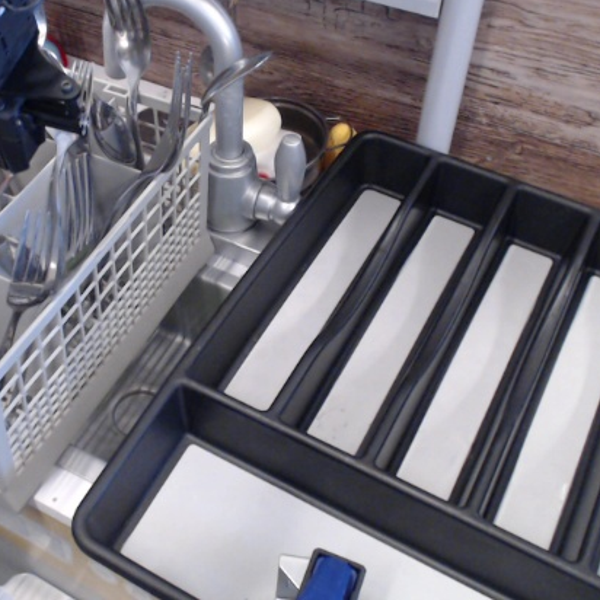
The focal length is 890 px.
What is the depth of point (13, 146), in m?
0.46
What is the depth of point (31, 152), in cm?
48.8
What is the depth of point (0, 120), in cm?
44.6
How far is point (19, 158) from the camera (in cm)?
47.3
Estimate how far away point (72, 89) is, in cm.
42.7
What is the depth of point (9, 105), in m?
0.44
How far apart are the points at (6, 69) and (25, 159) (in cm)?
5.8
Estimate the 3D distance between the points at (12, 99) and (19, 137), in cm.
2.1
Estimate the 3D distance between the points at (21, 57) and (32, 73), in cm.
1.3
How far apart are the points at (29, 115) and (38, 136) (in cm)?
3.9
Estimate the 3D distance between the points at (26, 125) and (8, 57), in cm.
3.9
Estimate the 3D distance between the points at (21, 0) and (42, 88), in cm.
4.4
